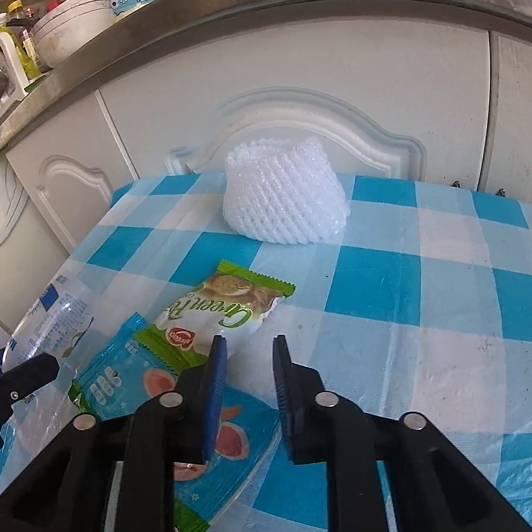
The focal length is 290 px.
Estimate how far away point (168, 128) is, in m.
0.284
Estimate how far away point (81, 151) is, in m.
0.352
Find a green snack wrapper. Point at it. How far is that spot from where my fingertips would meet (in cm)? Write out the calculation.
Where the fingertips would meet: pixel (256, 352), depth ≈ 12.9 cm
Green snack wrapper: pixel (229, 305), depth ≈ 15.1 cm
Ahead = object depth - fingertip depth = 15.1 - 12.9 = 2.2 cm
Right of the fingertips ≈ -1.4 cm
Down from the fingertips ≈ -1.9 cm
Total distance = √(ahead² + right² + down²) = √(2.2² + (-1.4)² + (-1.9)²) = 3.2 cm
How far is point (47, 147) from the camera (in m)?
0.367
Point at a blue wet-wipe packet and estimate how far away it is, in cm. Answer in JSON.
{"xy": [125, 375], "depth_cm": 14.0}
